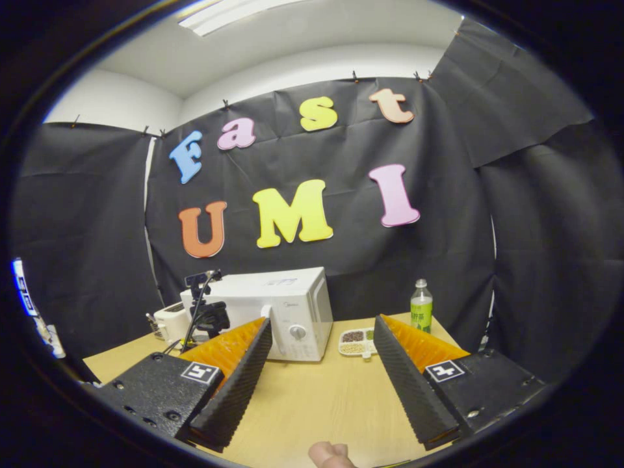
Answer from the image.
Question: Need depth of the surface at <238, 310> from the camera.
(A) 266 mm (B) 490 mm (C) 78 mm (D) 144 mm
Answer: B

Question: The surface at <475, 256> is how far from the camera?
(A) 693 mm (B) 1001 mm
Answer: A

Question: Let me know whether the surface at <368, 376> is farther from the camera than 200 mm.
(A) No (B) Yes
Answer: B

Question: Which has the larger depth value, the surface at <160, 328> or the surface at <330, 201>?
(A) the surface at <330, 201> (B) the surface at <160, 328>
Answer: A

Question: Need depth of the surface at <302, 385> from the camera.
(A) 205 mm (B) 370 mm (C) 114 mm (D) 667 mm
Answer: B

